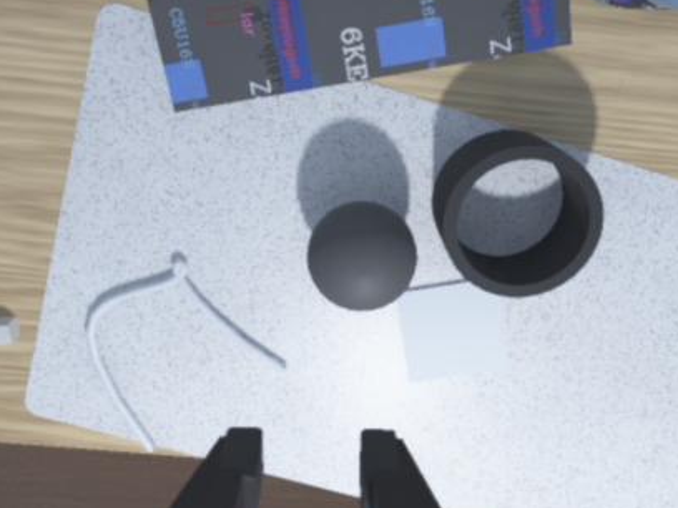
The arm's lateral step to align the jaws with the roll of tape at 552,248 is 14.0 cm right.
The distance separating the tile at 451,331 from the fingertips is 31.2 cm.
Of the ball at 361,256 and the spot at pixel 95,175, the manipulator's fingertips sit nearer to the ball at 361,256.
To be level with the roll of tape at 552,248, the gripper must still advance 25.9 cm.
